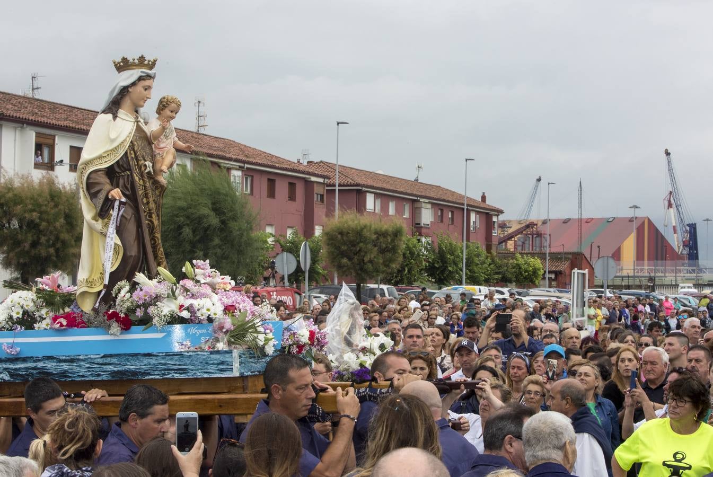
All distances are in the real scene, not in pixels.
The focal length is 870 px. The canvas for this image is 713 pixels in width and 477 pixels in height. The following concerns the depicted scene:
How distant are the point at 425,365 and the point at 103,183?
3.12 m

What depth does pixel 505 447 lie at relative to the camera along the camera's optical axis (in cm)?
475

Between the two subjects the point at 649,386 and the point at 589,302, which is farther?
the point at 589,302

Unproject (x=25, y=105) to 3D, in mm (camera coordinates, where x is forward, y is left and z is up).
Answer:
(35156, 13326, 5362)

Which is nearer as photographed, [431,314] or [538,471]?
[538,471]

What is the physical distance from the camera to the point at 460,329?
15.4 meters

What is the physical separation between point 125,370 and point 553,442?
129 inches

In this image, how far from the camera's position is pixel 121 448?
4.91 m

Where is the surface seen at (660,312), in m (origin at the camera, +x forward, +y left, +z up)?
(24.23, -8.42, -2.07)

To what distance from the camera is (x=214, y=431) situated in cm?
582

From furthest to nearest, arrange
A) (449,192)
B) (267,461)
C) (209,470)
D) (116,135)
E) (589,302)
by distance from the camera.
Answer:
(449,192)
(589,302)
(116,135)
(209,470)
(267,461)

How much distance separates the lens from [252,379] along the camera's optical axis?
639cm

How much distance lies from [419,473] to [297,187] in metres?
45.6

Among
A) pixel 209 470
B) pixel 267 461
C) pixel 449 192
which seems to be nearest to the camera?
pixel 267 461

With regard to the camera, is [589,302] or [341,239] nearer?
[589,302]

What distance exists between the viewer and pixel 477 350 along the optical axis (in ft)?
34.8

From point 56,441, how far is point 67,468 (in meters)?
0.27

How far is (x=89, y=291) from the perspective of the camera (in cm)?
730

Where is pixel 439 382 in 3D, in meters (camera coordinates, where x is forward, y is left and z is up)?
(5.67, -0.54, -0.94)

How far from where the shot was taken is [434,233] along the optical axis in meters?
56.5

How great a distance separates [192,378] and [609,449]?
2.97 metres

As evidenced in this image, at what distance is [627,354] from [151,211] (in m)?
4.45

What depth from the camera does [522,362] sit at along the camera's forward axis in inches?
301
